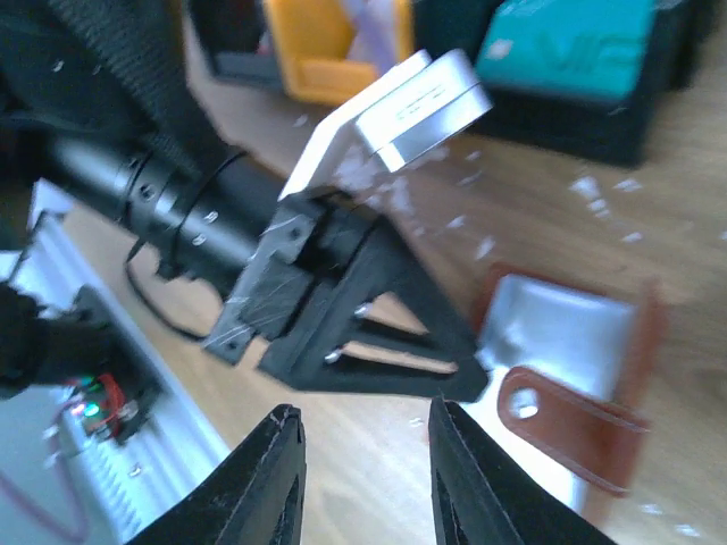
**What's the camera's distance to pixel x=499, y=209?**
About 250mm

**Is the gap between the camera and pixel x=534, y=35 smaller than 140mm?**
No

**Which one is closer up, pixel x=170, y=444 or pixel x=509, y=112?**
Pixel x=509, y=112

